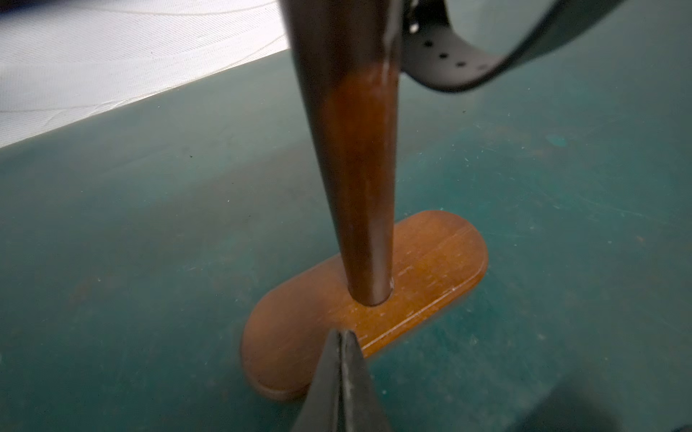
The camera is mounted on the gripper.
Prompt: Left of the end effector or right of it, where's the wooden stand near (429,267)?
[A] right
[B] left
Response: [A]

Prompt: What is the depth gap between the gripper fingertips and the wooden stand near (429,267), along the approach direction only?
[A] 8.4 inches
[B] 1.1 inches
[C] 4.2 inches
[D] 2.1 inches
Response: [B]

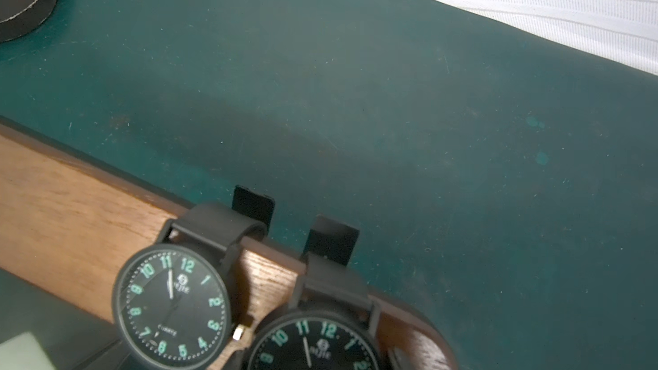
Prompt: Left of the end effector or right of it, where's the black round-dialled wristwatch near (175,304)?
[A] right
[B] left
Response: [B]

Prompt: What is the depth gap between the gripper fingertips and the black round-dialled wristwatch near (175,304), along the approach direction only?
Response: 0.3 inches

